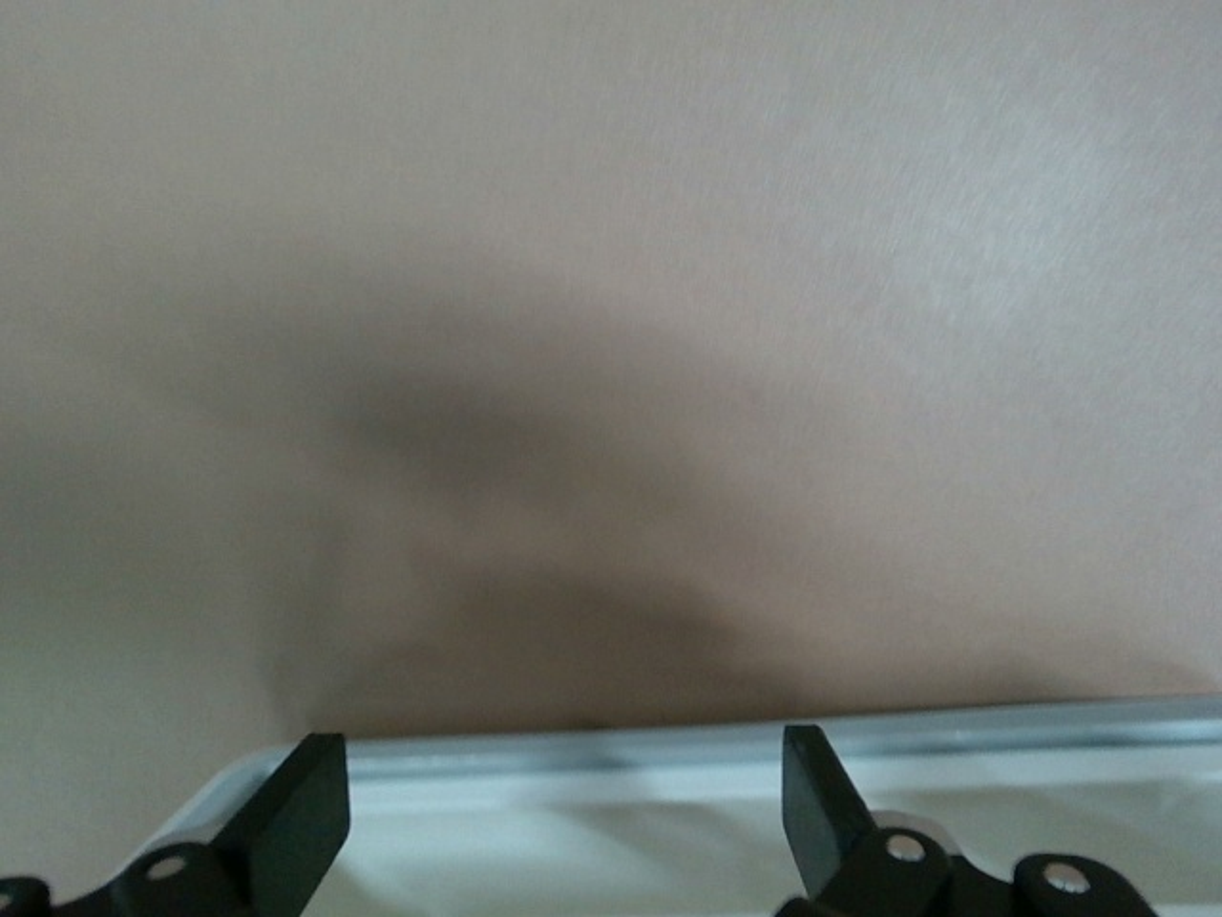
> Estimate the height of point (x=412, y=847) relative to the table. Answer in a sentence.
Its height is 1 inch.
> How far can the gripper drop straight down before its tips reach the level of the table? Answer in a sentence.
The tips are 2 inches up.
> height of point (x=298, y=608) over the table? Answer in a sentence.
It's 0 inches up.
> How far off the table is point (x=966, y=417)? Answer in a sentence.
Its height is 0 inches.
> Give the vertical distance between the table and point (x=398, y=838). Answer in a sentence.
It's 1 inch up.
